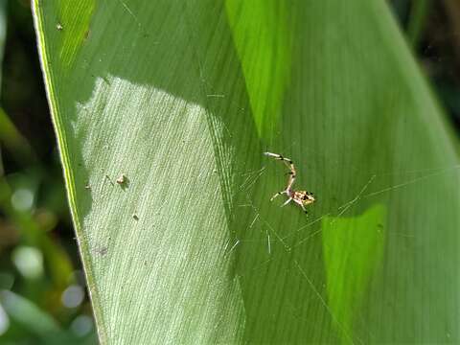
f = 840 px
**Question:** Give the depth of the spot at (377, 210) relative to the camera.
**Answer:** 148 millimetres

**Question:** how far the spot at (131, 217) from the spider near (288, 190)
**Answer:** 27 millimetres

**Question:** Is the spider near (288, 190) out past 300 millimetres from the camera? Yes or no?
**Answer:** no

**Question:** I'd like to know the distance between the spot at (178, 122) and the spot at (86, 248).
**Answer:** 25 millimetres

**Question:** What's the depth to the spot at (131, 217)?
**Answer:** 132 millimetres

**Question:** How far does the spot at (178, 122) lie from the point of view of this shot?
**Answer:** 134 millimetres

